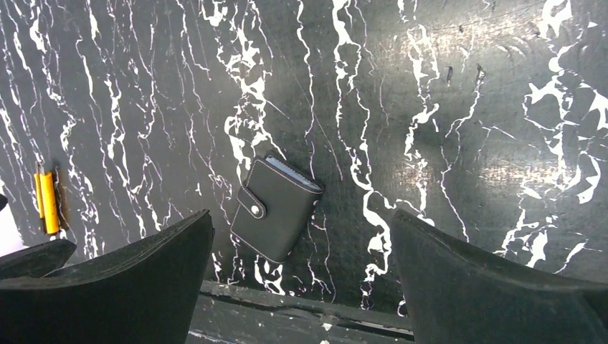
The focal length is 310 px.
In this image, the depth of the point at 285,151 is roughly 32.1 cm.
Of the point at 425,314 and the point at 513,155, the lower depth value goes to the point at 425,314.
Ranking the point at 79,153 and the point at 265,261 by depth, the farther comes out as the point at 79,153.
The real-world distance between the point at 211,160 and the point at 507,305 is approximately 34.1 cm.
